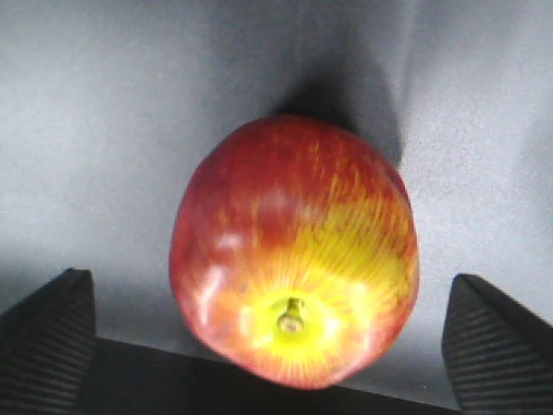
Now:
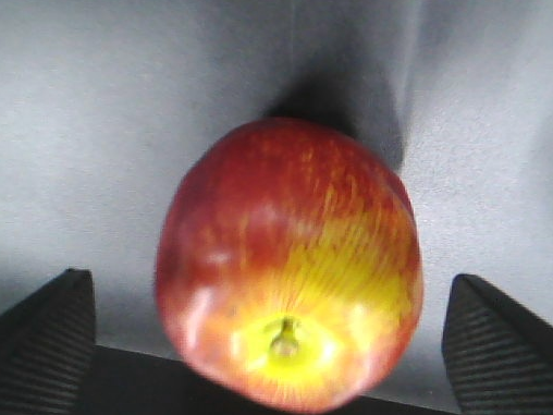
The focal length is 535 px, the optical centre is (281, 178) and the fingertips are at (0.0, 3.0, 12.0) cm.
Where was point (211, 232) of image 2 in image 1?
[225, 214]
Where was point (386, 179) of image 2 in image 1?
[387, 172]
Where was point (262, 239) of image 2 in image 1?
[273, 220]
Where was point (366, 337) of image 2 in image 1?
[366, 314]
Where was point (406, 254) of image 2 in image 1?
[404, 239]
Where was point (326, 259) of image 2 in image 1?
[330, 240]
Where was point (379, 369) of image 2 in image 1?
[377, 346]
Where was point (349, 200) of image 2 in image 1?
[353, 188]
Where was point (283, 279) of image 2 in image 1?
[291, 258]
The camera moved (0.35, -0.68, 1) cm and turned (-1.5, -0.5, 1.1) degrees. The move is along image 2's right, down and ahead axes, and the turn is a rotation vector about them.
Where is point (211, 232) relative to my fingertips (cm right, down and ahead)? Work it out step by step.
Match in image 1: (225, 214)
Lens distortion: small
With the camera's turn undone = (225, 214) rotated by (1.5, 0.5, -1.1) degrees = (230, 201)
Shift in y = 201 - 232 = -31 px
Pixels from centre = 201 - 178 = 23 px
Depth = (focal length * move down - pixels from centre * move ahead) / shift = (535 * (-0.68) - 23 * 1) / (-31) = (-363.8 - 23) / (-31) = -386.8 / (-31) = 12.5 cm
Right of the camera = (x - centre x) * depth / focal length = (211 - 281) * 12.5 / 535 = -1.6 cm
Down from the camera = (y - centre y) * depth / focal length = (232 - 178) * 12.5 / 535 = 1.3 cm
Offset = (right, down, depth) - fingertips = (-1.6, 1.3, 12.5) - (0.0, 3.0, 12.0) = (-1.6, -1.7, 0.5) cm
Between the fingers? maybe
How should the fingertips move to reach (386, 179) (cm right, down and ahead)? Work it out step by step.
Match in image 1: (387, 172)
Lens distortion: small
With the camera's turn undone = (387, 172) rotated by (1.5, 0.5, -1.1) degrees = (392, 156)
Shift in y = 156 - 179 = -23 px
Pixels from centre = 156 - 178 = -22 px
Depth = (focal length * move down - pixels from centre * move ahead) / shift = (535 * (-0.68) - (-22) * 1) / (-23) = (-363.8 - (-22)) / (-23) = -341.8 / (-23) = 14.9 cm
Right of the camera = (x - centre x) * depth / focal length = (386 - 281) * 14.9 / 535 = 2.9 cm
Down from the camera = (y - centre y) * depth / focal length = (179 - 178) * 14.9 / 535 = 0.0 cm
Offset = (right, down, depth) - fingertips = (2.9, 0.0, 14.9) - (0.0, 3.0, 12.0) = (2.9, -3.0, 2.9) cm
Between the fingers? no
